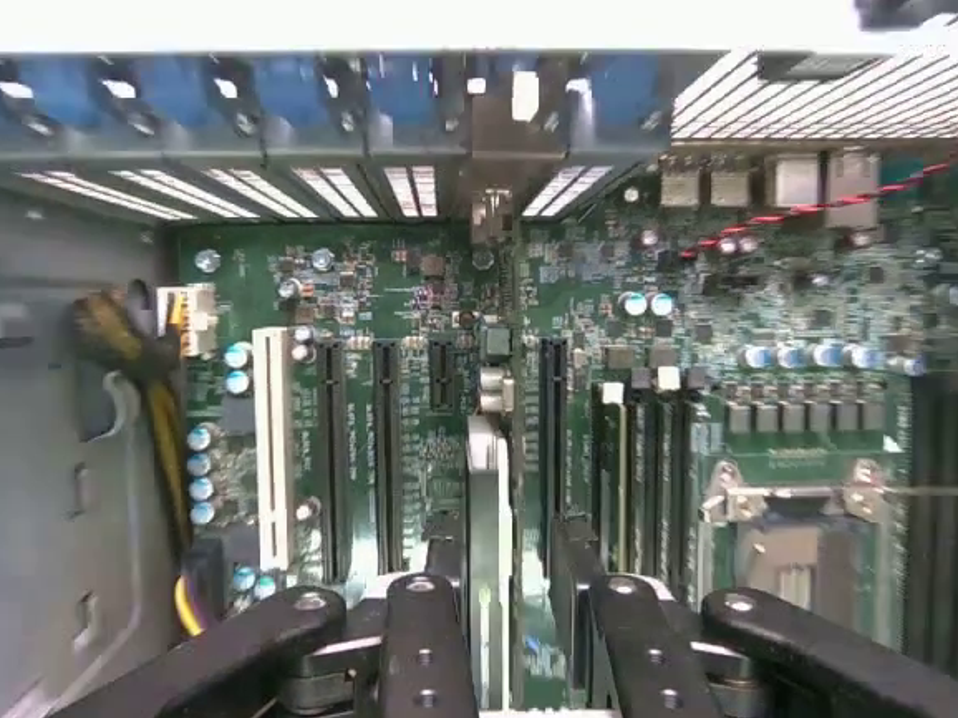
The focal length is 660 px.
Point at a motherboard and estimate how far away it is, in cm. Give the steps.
Location: (695, 378)
Opposite edges: (189, 494), (911, 388)
Size in the image = √((911 - 189)² + (494 - 388)²) = 730 px
True size ≈ 27.4 cm
Depth = focal length × true size / size in the image = 660 × 27.4 / 730 = 24.8 cm
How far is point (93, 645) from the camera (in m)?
0.190
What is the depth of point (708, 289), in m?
0.244
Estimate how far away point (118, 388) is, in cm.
19.5
